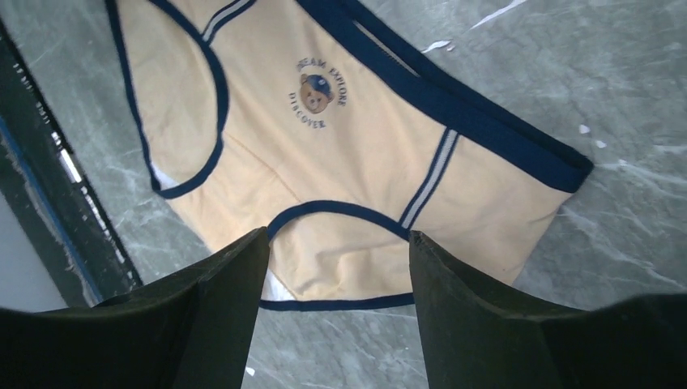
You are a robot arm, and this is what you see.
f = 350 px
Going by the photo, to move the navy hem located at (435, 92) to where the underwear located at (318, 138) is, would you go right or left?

left

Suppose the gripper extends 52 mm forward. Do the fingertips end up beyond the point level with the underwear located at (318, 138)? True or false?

False.

